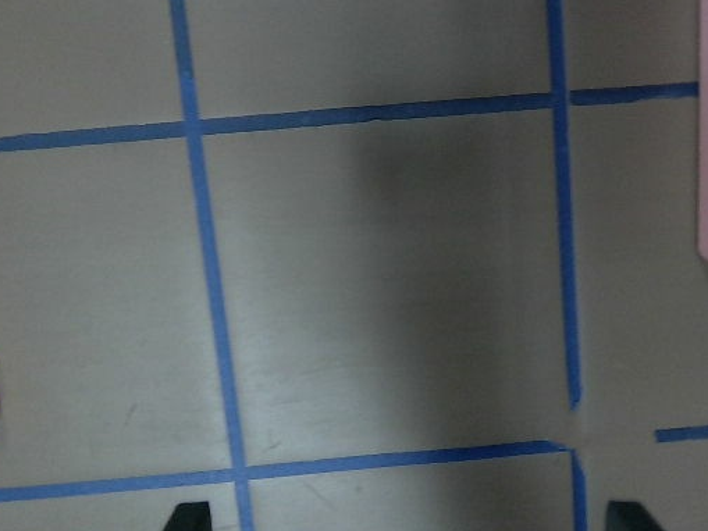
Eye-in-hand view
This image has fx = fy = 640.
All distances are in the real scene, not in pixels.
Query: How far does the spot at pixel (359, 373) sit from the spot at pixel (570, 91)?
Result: 23.5 centimetres
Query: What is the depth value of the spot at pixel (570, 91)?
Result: 42.4 centimetres
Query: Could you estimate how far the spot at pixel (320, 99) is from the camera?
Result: 42.3 centimetres
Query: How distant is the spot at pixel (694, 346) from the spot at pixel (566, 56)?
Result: 21.9 centimetres
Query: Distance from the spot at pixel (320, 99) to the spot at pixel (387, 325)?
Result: 15.7 centimetres
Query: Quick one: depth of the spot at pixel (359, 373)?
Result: 44.6 centimetres
